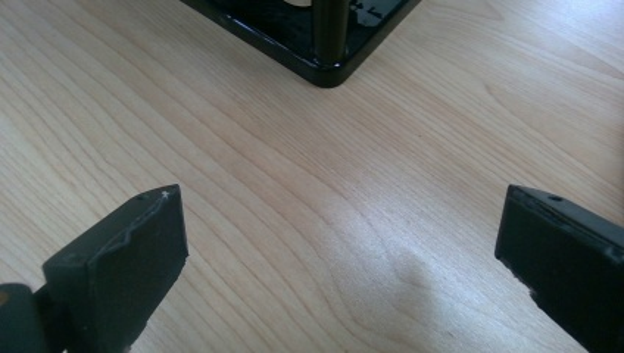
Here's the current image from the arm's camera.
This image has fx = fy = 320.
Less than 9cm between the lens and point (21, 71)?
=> No
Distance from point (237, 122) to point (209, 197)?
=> 41mm
